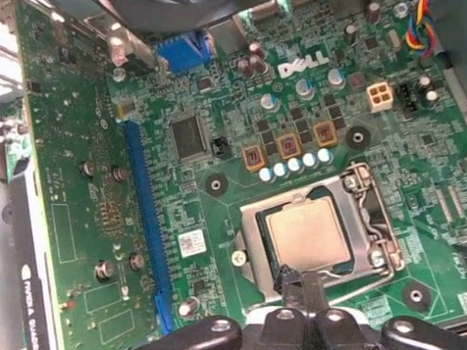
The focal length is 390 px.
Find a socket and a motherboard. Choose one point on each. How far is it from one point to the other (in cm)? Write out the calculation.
Socket: at (316, 241), depth ≈ 18.1 cm
Motherboard: at (253, 180), depth ≈ 20.0 cm
Difference across the image ≈ 4.0 cm
Depth difference = 20.0 − 18.1 = 1.9 cm
Straight-line distance = √(difference across the image² + depth difference²) = √(4.0² + 1.9²) = 4.4 cm
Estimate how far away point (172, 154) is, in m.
0.21
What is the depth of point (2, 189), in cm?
22.7
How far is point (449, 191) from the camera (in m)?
0.18
